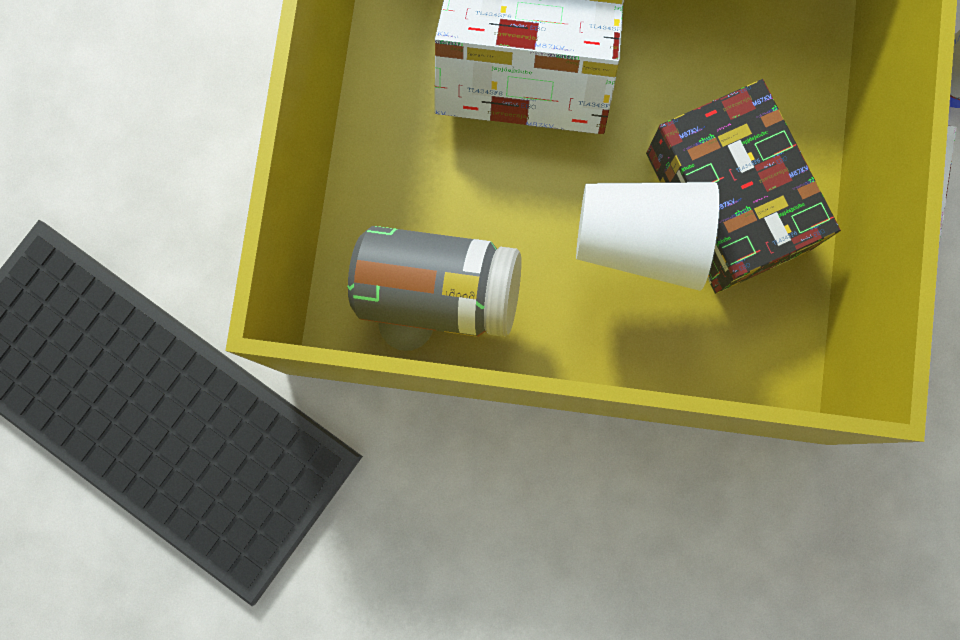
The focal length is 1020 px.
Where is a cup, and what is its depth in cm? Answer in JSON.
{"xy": [651, 229], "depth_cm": 63.9}
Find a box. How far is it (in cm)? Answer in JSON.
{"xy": [528, 61], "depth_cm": 69.0}
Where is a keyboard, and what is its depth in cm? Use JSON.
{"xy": [159, 416], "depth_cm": 73.7}
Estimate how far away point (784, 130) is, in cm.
70.0
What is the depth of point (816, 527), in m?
0.734
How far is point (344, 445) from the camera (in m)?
0.736
